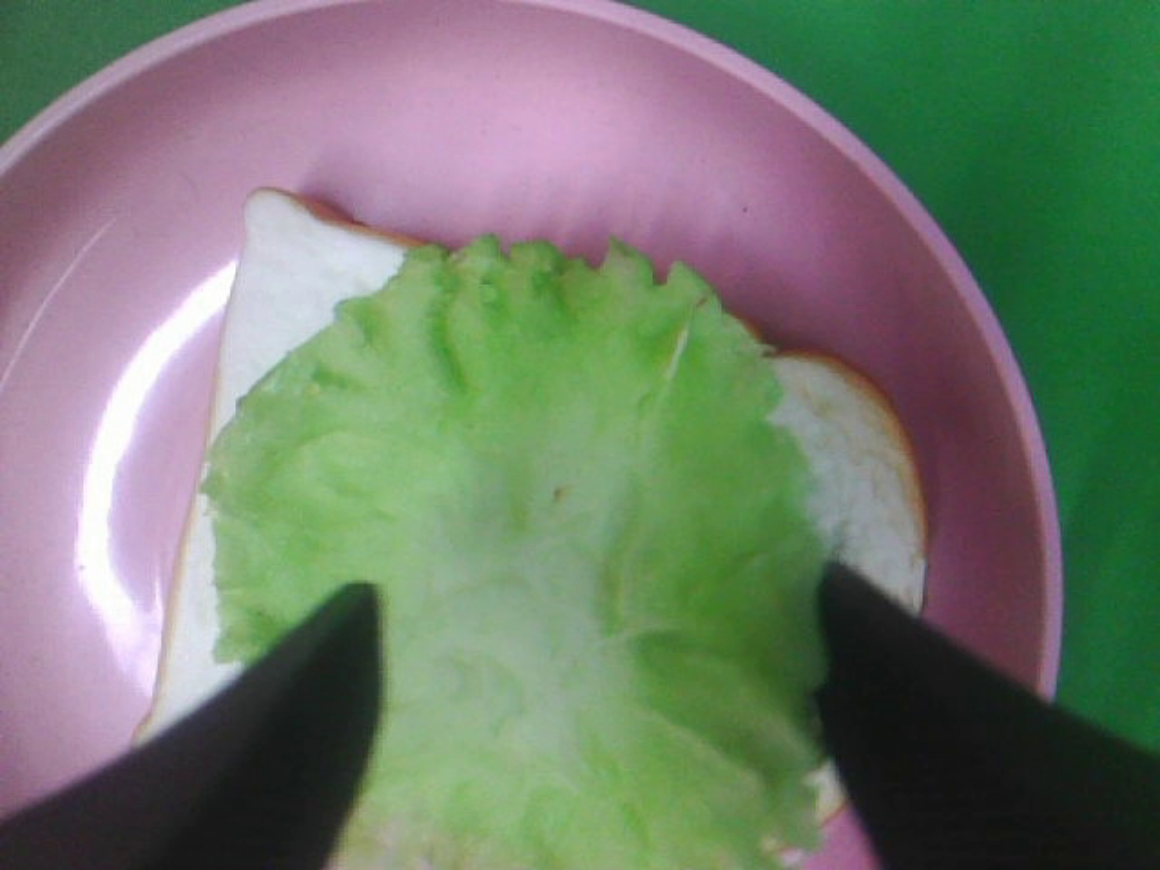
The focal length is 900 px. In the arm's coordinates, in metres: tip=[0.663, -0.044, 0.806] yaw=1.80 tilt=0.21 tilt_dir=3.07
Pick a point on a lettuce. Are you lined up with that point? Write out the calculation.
Lettuce: at (526, 472)
Spot straight below the gripper: (564, 556)
Offset right in the image ≈ -0.007 m
Offset up in the image ≈ 0.014 m
Image right, in the arm's axes = (cos(yaw), sin(yaw)) = (cos(1.80), sin(1.80)) = (-0.227, 0.974)
Image up, in the arm's axes = (-sin(yaw), cos(yaw)) = (-0.974, -0.227)
Move = offset right × image right + offset up × image up = -0.007 × (-0.227, 0.974) + 0.014 × (-0.974, -0.227) = (-0.012, -0.010) m
Target = tip + move = (0.663, -0.044) + (-0.012, -0.010) = (0.651, -0.054) m
Distance to move = √((-0.012)² + (-0.010)²) = 0.016 m
Lined up (within 0.02 m)? 0.016 < 0.02, so yes
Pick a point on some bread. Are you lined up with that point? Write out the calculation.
Bread: at (289, 274)
Spot straight below the gripper: (564, 556)
Offset right in the image ≈ -0.047 m
Offset up in the image ≈ 0.046 m
Image right, in the arm's axes = (cos(yaw), sin(yaw)) = (cos(1.80), sin(1.80)) = (-0.227, 0.974)
Image up, in the arm's axes = (-sin(yaw), cos(yaw)) = (-0.974, -0.227)
Move = offset right × image right + offset up × image up = -0.047 × (-0.227, 0.974) + 0.046 × (-0.974, -0.227) = (-0.034, -0.056) m
Target = tip + move = (0.663, -0.044) + (-0.034, -0.056) = (0.629, -0.100) m
Distance to move = √((-0.034)² + (-0.056)²) = 0.066 m
Lined up (within 0.02 m)? 0.066 ≥ 0.02, so no
